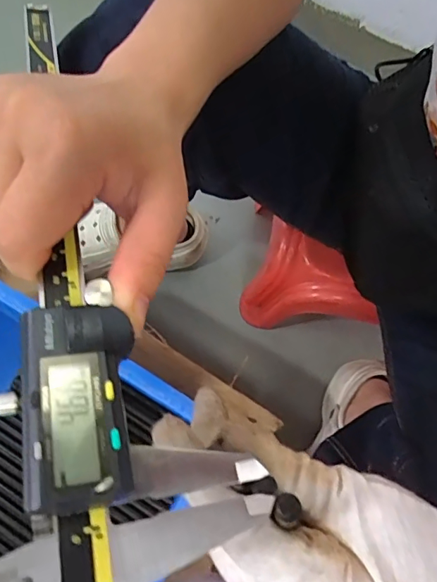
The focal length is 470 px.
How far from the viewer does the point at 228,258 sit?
749 mm

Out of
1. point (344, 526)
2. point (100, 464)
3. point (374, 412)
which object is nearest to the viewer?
point (100, 464)

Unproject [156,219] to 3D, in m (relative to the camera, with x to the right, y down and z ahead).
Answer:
(-0.023, -0.026, 0.167)

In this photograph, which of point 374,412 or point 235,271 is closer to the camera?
point 374,412

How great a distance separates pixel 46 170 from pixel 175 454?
0.10m

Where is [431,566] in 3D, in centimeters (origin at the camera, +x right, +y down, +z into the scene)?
(6.9, 9.0, 17.7)

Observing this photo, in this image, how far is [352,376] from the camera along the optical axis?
0.66 meters

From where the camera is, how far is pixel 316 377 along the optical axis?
27.83 inches

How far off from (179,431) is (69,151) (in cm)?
10.5

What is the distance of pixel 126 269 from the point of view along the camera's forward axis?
0.16 m

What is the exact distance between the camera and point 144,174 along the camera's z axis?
166 millimetres

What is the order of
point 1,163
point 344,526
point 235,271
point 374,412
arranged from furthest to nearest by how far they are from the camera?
point 235,271 → point 374,412 → point 344,526 → point 1,163

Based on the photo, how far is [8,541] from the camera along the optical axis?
0.40 metres

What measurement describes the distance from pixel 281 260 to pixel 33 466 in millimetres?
518

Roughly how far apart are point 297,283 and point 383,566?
1.490ft

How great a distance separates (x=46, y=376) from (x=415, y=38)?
0.91m

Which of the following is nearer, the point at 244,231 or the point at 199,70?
the point at 199,70

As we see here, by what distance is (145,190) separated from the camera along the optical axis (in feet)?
0.55

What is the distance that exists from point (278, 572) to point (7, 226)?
0.14m

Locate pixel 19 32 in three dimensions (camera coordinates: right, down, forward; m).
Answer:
(-0.590, -0.769, 1.270)

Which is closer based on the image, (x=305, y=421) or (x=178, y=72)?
(x=178, y=72)

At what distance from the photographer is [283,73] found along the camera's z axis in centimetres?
36.9

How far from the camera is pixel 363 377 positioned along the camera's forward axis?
25.52 inches
